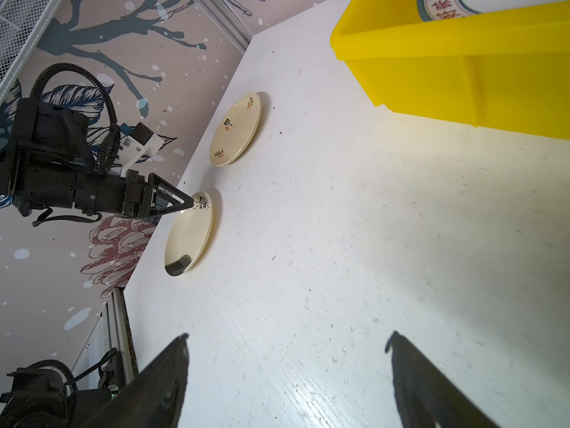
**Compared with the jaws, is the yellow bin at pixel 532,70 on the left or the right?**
right

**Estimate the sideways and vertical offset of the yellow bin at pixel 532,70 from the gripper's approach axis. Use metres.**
0.126 metres right; 0.093 metres up

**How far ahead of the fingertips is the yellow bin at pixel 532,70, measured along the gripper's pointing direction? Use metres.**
0.082 metres

